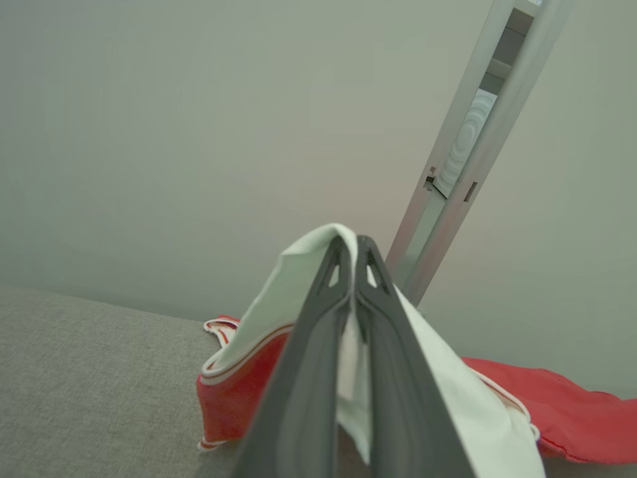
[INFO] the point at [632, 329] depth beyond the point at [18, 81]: 265mm
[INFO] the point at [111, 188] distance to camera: 489mm
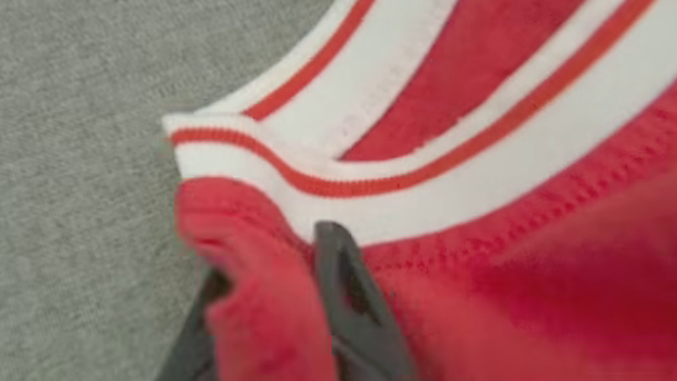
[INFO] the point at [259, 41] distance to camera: 125mm
